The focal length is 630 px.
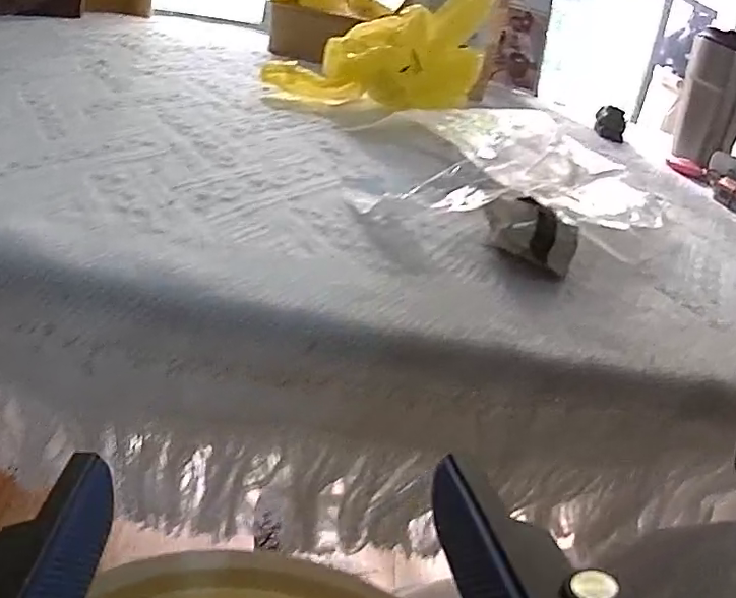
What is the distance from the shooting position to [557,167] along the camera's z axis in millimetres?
363

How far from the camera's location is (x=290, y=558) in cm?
27.5

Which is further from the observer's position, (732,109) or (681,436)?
(732,109)

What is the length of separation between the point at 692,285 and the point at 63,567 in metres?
0.347

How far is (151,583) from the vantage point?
0.817 feet

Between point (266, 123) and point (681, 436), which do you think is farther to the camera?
point (266, 123)

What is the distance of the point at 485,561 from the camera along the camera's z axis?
9.3 cm

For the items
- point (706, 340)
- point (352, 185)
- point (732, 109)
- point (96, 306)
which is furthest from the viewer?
point (732, 109)

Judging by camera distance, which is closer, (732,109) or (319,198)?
(319,198)

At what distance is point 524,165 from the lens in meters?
0.350

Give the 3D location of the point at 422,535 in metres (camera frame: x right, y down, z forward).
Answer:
(0.026, 0.104, 0.263)

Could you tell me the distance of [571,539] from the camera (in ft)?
0.877

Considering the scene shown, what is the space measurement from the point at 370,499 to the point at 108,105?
281mm

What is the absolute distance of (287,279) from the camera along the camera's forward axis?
0.226 meters

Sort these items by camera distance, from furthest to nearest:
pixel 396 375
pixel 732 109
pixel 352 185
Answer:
pixel 732 109 > pixel 352 185 > pixel 396 375

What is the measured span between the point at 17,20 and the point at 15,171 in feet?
1.450

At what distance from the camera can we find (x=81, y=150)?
11.17 inches

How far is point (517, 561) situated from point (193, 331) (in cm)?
14.6

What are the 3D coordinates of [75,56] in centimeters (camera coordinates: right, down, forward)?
(-23.6, -20.4, 45.1)

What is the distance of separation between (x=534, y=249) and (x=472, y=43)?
0.392m

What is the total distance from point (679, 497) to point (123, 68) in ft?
1.553

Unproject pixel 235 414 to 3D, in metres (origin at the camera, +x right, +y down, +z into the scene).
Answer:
(-0.047, 0.042, 0.221)

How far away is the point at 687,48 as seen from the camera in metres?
2.187
